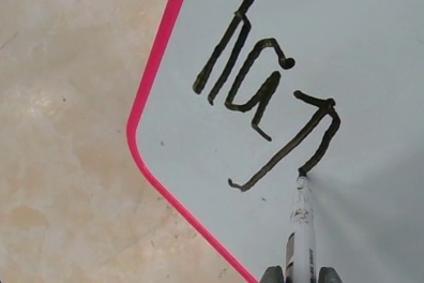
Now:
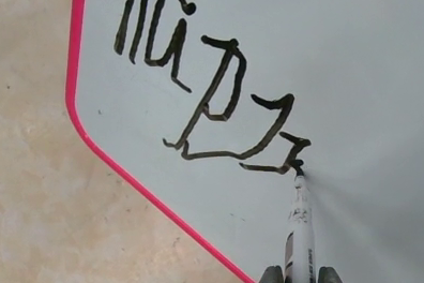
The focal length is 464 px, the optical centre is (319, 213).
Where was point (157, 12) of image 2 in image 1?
[250, 61]
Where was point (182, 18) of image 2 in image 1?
[276, 71]
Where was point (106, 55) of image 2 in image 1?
[182, 92]
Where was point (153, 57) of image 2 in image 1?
[235, 102]
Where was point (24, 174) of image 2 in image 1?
[71, 190]
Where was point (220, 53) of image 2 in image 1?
[313, 110]
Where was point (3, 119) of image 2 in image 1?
[55, 132]
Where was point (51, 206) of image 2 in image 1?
[97, 225]
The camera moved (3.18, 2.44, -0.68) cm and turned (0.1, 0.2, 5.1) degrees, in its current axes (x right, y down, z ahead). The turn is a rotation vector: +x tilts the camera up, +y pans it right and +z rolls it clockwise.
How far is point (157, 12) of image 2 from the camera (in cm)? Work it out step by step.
In image 1: (250, 61)
Lens distortion: small
With the camera's turn undone = (250, 61) rotated by (-0.1, -0.2, -5.1) degrees = (235, 69)
Parallax in x = 235 − 157 = 78 px
Pixels from centre = 235 − 319 = -84 px
Depth = (focal length × move right − pixels from centre × move ahead) ÷ parallax = (464 × 3.18 − (-84) × (-0.68)) ÷ 78 = (1475.52 − 57.12) ÷ 78 = 1418.4 ÷ 78 = 18.2 cm
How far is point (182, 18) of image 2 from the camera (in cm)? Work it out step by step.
In image 1: (276, 71)
Lens distortion: small
With the camera's turn undone = (276, 71) rotated by (-0.1, -0.2, -5.1) degrees = (262, 76)
Parallax in x = 262 − 182 = 80 px
Pixels from centre = 262 − 319 = -57 px
Depth = (focal length × move right − pixels from centre × move ahead) ÷ parallax = (464 × 3.18 − (-57) × (-0.68)) ÷ 80 = (1475.52 − 38.76) ÷ 80 = 1436.76 ÷ 80 = 18.0 cm
